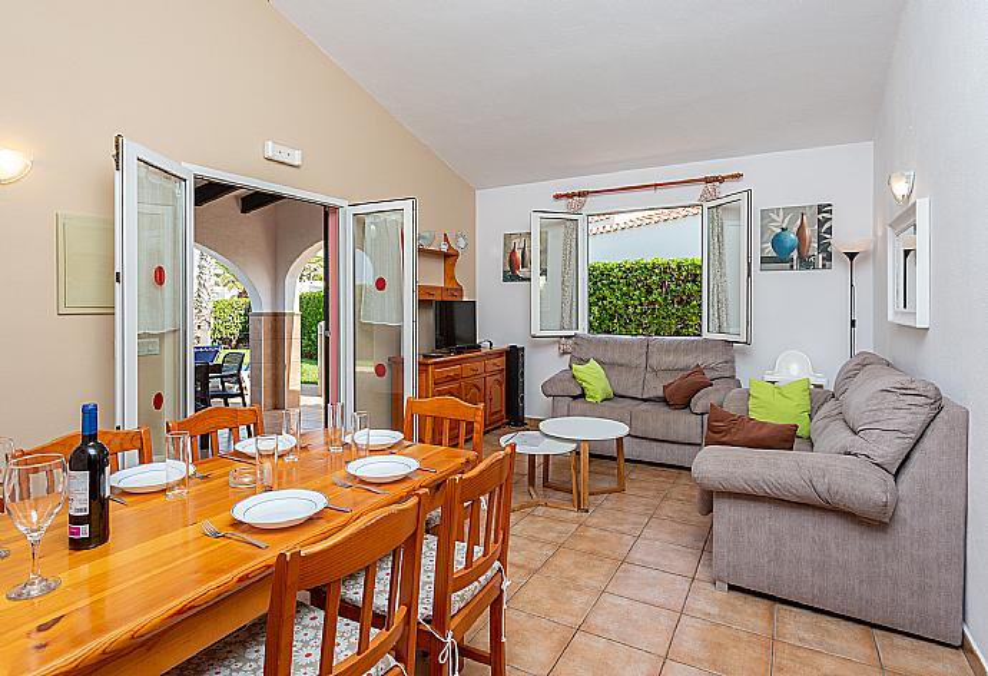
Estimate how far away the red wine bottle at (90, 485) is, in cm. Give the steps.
Edge pixels: (89, 402), (88, 549)
Real span ~ 34.1 cm
Span in pixels = sqrt((89 - 88)**2 + (549 - 402)**2) = 147 px
Focal length ~ 580 px
Depth = focal length * real span / span in pixels = 580 * 34.1 / 147 = 134.5 cm
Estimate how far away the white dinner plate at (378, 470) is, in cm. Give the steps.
Edge pixels: (345, 470), (419, 466)
Real span ~ 25.3 cm
Span in pixels = sqrt((419 - 345)**2 + (470 - 466)**2) = 74 px
Depth = focal length * real span / span in pixels = 580 * 25.3 / 74 = 198.3 cm
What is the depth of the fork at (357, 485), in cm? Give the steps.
Edge pixels: (332, 479), (387, 494)
Real span ~ 18.2 cm
Span in pixels = sqrt((387 - 332)**2 + (494 - 479)**2) = 57 px
Depth = focal length * real span / span in pixels = 580 * 18.2 / 57 = 185.2 cm
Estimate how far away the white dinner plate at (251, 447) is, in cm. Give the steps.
Edge pixels: (234, 449), (296, 442)
Real span ~ 22.9 cm
Span in pixels = sqrt((296 - 234)**2 + (449 - 442)**2) = 62 px
Depth = focal length * real span / span in pixels = 580 * 22.9 / 62 = 214.2 cm
